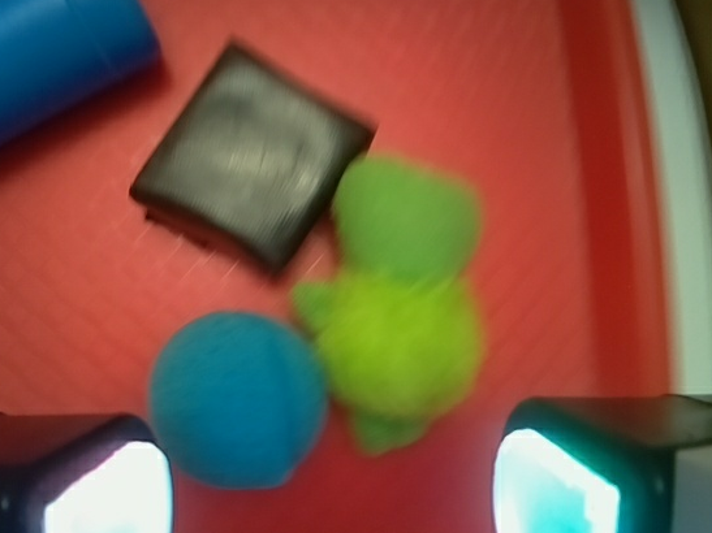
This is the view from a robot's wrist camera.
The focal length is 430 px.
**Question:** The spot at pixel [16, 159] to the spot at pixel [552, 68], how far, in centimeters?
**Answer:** About 16.8 cm.

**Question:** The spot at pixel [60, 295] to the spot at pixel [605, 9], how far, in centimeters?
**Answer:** About 18.3 cm.

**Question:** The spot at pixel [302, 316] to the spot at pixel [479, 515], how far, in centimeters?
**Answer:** About 8.6 cm.

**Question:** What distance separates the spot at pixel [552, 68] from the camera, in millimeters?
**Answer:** About 144 mm.

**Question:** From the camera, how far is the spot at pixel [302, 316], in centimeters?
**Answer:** About 10.4 cm.

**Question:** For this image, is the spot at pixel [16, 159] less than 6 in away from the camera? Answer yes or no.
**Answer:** Yes.

